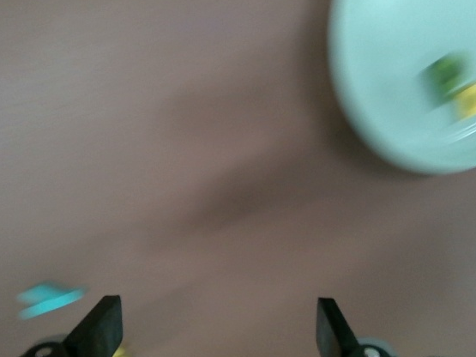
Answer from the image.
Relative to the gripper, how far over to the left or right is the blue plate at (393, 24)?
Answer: Right 117 mm.
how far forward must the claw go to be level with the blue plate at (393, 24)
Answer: 86 mm.
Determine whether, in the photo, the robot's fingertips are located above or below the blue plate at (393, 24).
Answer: Below.
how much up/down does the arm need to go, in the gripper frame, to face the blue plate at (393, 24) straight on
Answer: Up 163 mm.
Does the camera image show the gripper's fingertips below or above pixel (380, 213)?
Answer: Below.
